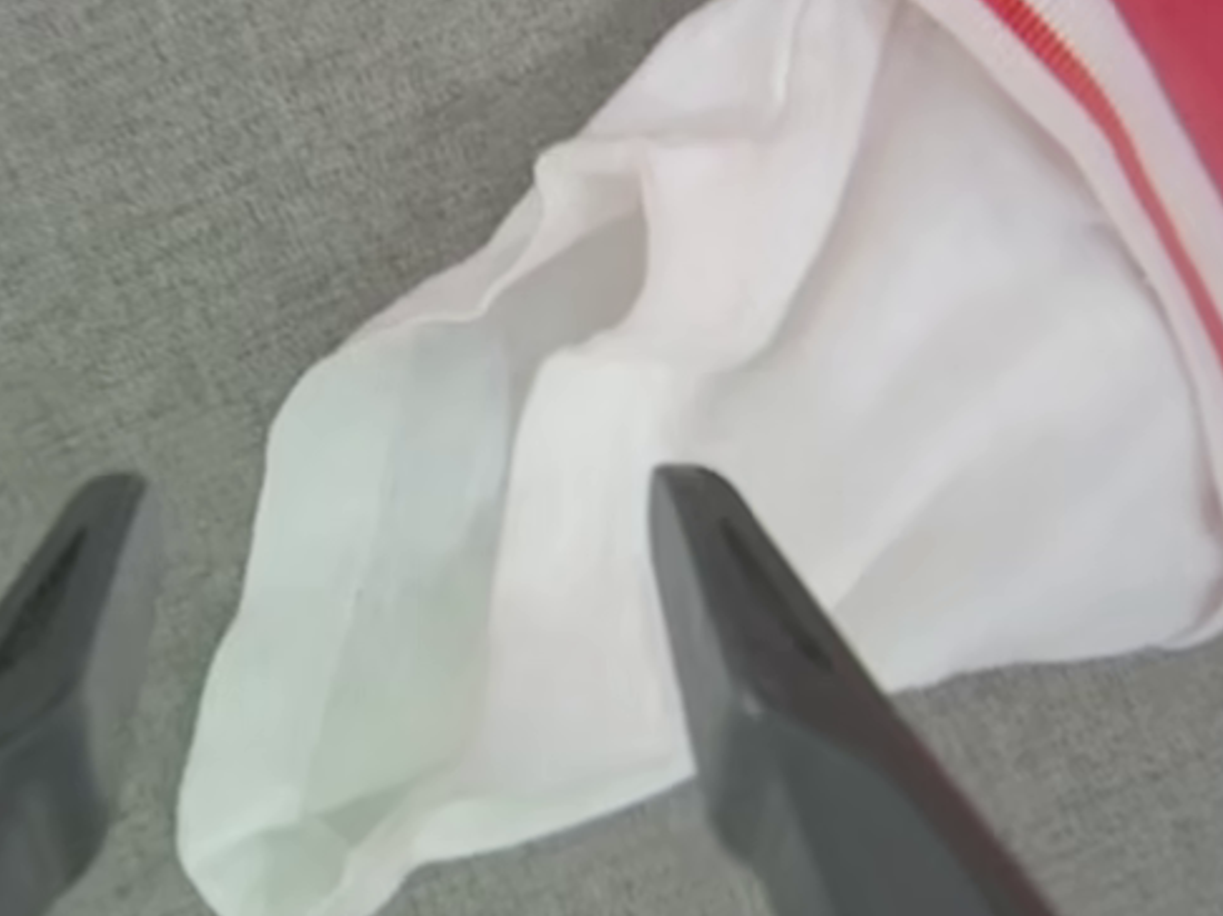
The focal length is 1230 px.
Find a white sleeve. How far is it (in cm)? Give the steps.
Location: (804, 293)
Edge pixels: (248, 564), (1118, 241)
Size in the image = sqrt((1118 - 248)^2 + (564 - 241)^2) = 928 px
Physical size ≈ 10.8 cm
Distance from the camera = focal length * physical size / size in the image = 1230 * 10.8 / 928 = 14.3 cm
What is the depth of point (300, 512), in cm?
15.6
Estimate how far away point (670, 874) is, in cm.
16.8
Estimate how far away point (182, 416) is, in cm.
16.0
